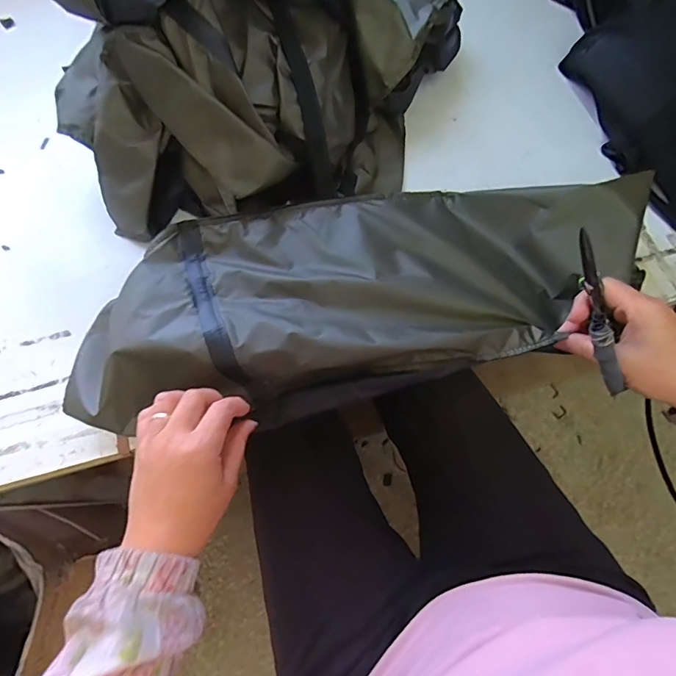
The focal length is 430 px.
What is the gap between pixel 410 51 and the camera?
479 mm

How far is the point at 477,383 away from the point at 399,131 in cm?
33.1

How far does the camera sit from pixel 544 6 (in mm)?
609

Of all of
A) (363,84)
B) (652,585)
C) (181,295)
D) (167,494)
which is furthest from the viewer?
(652,585)

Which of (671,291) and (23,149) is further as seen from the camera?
(23,149)

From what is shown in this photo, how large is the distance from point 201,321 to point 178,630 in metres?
0.229

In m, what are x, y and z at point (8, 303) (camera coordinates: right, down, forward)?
(-0.362, -0.038, 0.474)

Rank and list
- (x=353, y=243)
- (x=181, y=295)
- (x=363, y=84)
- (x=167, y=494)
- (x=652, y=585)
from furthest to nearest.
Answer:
(x=652, y=585) → (x=363, y=84) → (x=353, y=243) → (x=181, y=295) → (x=167, y=494)

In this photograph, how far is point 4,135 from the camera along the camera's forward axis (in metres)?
0.548

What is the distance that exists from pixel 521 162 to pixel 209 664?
3.942ft

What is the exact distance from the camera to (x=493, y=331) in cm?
40.2

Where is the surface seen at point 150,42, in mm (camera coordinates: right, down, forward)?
(-173, -274, 399)

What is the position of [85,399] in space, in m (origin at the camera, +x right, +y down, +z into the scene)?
(-0.221, 0.054, 0.377)

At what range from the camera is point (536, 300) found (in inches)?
17.70

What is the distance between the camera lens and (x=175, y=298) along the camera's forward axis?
391 millimetres

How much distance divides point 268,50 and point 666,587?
137.9 centimetres

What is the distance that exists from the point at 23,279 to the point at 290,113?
350mm

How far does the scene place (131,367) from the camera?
37.0cm

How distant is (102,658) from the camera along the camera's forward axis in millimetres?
251

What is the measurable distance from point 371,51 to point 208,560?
1110mm

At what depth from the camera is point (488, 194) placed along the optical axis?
0.488 m

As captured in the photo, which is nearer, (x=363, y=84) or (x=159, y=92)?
(x=159, y=92)

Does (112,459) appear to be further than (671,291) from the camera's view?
No
